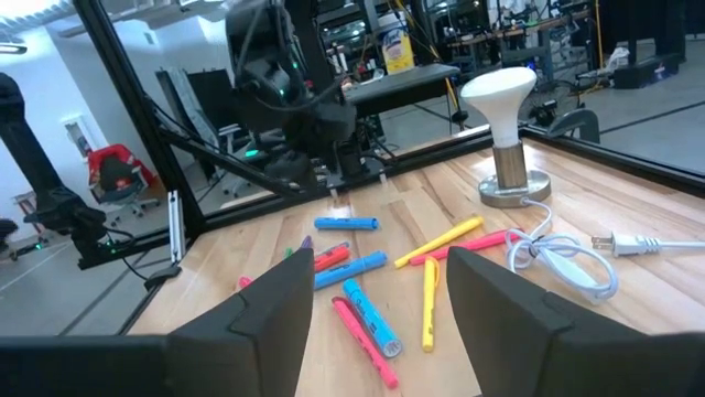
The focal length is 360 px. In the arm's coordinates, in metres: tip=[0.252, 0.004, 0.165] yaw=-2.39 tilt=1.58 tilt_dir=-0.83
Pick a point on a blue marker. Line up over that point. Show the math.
Blue marker: pixel (388, 341)
Going straight down, the gripper lands: below the image
Gap right in the image ≈ -0.021 m
Gap up in the image ≈ 0.153 m
Image right, in the arm's axes = (cos(yaw), sin(yaw)) = (cos(-2.39), sin(-2.39)) = (-0.731, -0.683)
Image up, in the arm's axes = (-sin(yaw), cos(yaw)) = (0.683, -0.731)
Move = gap right × image right + gap up × image up = -0.021 × (-0.731, -0.683) + 0.153 × (0.683, -0.731) = (0.120, -0.098) m
Goal = tip + move = (0.252, 0.004) + (0.120, -0.098) = (0.372, -0.094) m
Distance to move = √(0.120² + (-0.098)²) = 0.155 m
Lined up already (within 0.02 m)? 0.155 ≥ 0.02, so no
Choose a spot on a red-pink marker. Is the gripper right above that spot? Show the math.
Red-pink marker: pixel (492, 238)
Going straight down, the gripper lands: below the image
Gap right in the image ≈ 0.119 m
Gap up in the image ≈ 0.284 m
Image right, in the arm's axes = (cos(yaw), sin(yaw)) = (cos(-2.39), sin(-2.39)) = (-0.731, -0.683)
Image up, in the arm's axes = (-sin(yaw), cos(yaw)) = (0.683, -0.731)
Move = gap right × image right + gap up × image up = 0.119 × (-0.731, -0.683) + 0.284 × (0.683, -0.731) = (0.107, -0.289) m
Goal = tip + move = (0.252, 0.004) + (0.107, -0.289) = (0.359, -0.285) m
Distance to move = √(0.107² + (-0.289)²) = 0.308 m
Lined up (within 0.02 m)? 0.308 ≥ 0.02, so no
